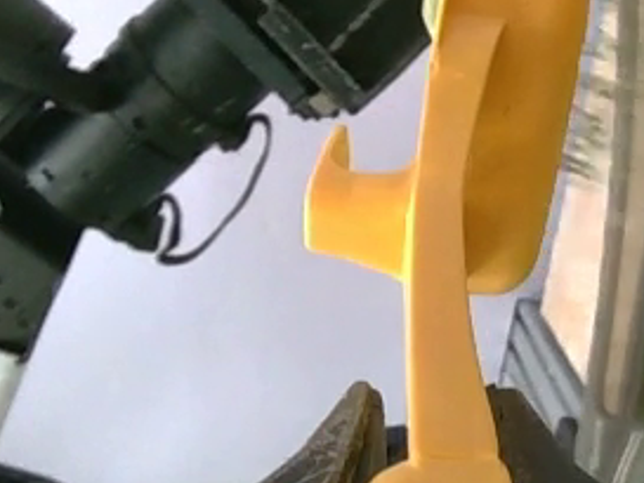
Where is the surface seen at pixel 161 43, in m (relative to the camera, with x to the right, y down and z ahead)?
(-0.060, -0.075, 0.369)

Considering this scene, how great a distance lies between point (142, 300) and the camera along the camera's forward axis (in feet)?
2.765

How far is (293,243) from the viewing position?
0.827 m

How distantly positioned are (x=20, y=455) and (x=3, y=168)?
56.3cm

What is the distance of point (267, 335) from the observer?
0.851 meters

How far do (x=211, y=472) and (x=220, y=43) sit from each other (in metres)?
0.616

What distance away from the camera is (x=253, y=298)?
0.841 metres

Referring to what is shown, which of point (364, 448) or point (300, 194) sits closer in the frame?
point (364, 448)

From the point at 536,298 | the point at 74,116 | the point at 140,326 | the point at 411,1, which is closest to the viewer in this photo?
the point at 411,1

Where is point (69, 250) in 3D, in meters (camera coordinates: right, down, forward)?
(-0.107, 0.005, 0.418)

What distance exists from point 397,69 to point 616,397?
0.157m

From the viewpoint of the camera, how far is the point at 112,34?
30.28 inches

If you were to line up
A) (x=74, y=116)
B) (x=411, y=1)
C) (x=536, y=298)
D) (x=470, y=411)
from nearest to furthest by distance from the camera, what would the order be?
(x=470, y=411)
(x=411, y=1)
(x=74, y=116)
(x=536, y=298)

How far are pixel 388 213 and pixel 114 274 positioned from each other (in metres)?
0.692

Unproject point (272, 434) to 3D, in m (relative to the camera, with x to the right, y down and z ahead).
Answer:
(-0.045, 0.182, 0.879)

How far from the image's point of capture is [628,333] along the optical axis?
14.41 inches

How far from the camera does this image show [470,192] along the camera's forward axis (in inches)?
7.21

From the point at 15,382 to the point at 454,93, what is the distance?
360 millimetres

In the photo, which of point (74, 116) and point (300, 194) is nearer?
point (74, 116)

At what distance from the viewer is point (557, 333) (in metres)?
0.709

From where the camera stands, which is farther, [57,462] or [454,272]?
[57,462]

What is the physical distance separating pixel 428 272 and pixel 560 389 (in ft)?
1.904

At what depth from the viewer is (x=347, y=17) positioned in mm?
342
